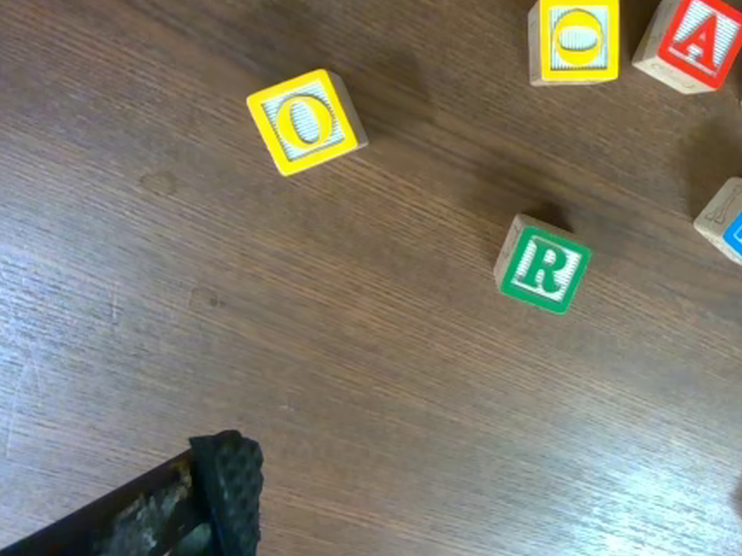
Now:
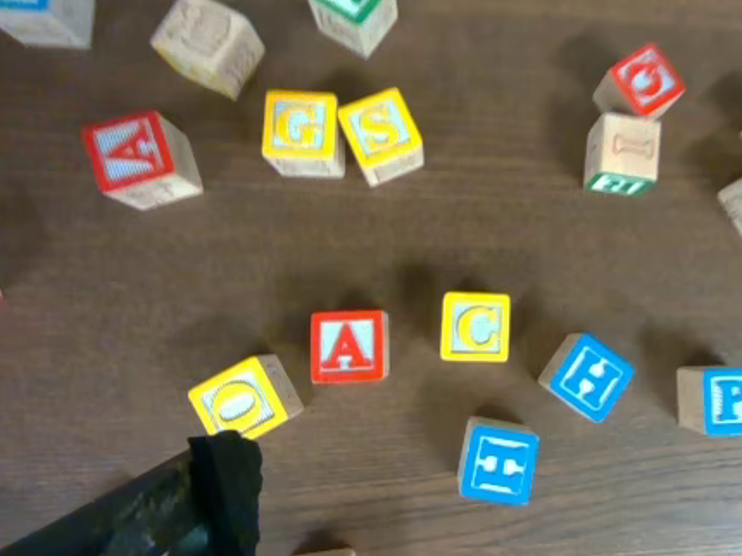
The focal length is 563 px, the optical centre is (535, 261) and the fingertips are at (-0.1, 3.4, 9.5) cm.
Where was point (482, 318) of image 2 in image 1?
out of view
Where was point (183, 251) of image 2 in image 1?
out of view
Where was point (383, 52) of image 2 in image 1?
out of view
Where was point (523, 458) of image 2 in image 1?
out of view
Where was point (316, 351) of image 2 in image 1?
[674, 26]
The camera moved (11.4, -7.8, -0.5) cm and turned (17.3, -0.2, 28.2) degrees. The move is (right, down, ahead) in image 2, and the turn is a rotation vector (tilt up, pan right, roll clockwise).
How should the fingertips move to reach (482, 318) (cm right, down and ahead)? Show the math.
Match in image 1: out of view, so can't triangulate
Estimated depth ≈ 25.2 cm
Right of the camera = (x - centre x) × depth / focal length = (482 - 535) × 25.2 / 563 = -2.4 cm
Down from the camera = (y - centre y) × depth / focal length = (318 - 261) × 25.2 / 563 = 2.6 cm
Offset = (right, down, depth) - fingertips = (-2.4, 2.6, 25.2) - (-0.1, 3.4, 9.5) = (-2.3, -0.8, 15.7) cm
Would closing now pinch that exact spot? no
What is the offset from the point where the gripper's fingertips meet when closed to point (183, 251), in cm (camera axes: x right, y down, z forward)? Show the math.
Match in image 1: out of view, so can't triangulate
Estimated depth ≈ 26.4 cm
Right of the camera ≈ -16.7 cm
Down from the camera ≈ -0.5 cm
Offset = (right, down, depth) - fingertips = (-16.7, -0.5, 26.4) - (-0.1, 3.4, 9.5) = (-16.6, -3.9, 16.9) cm
Would closing now pinch that exact spot? no
